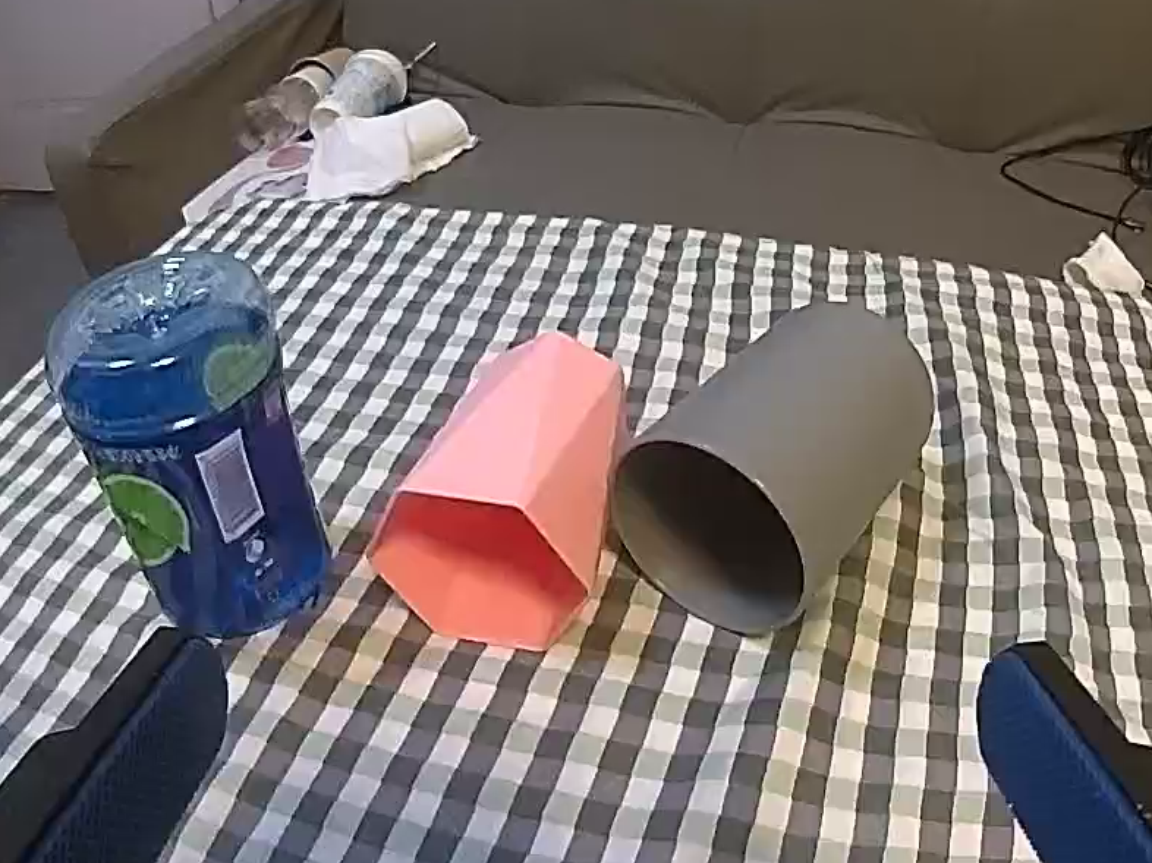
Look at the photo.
Estimate the width of the grey cup: is it below 6 inches?
A: No
B: Yes
Answer: B
Could you work out how the blue bottle located at (163,356) must move to reach the grey cup located at (765,449), in terms of the camera's left/right, up/down and forward/back?
A: left by 6.3 inches, down by 1.0 inches, forward by 0.9 inches
B: left by 6.3 inches, up by 1.0 inches, forward by 0.9 inches
C: right by 6.3 inches, down by 1.0 inches, forward by 0.9 inches
D: right by 6.3 inches, up by 1.0 inches, forward by 0.9 inches
Answer: C
